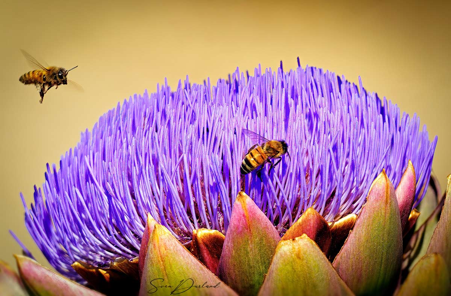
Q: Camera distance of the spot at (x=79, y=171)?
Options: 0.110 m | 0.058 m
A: 0.110 m
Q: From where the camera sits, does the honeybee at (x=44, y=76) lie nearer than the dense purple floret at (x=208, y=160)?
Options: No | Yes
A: No
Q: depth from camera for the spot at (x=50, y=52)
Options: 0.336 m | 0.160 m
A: 0.160 m
